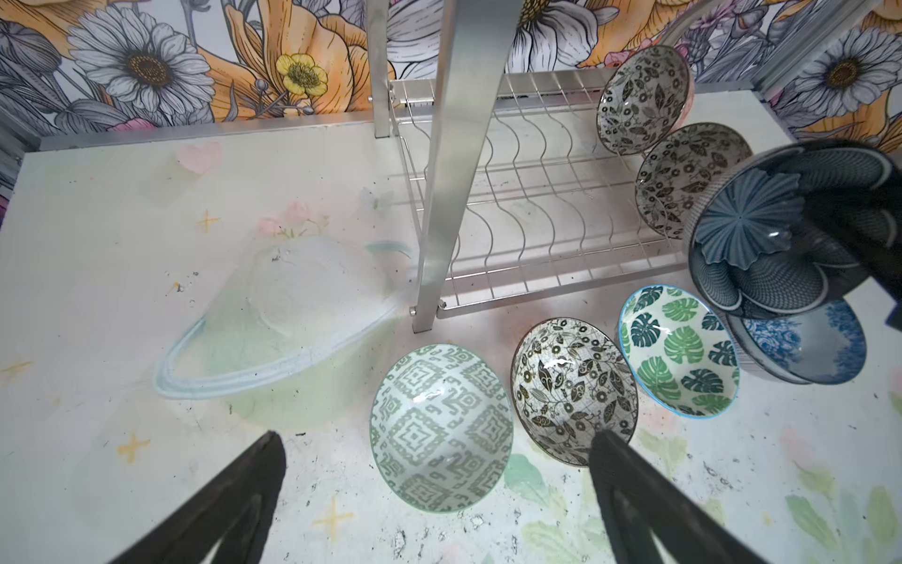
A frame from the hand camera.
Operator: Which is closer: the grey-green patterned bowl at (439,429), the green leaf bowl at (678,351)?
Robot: the grey-green patterned bowl
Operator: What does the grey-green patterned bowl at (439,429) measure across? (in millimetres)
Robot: 120 mm
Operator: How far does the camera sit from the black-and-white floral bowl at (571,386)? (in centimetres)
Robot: 32.9 cm
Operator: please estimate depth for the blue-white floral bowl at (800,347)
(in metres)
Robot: 0.338 m
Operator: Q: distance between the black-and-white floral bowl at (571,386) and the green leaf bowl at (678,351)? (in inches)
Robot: 5.2 in
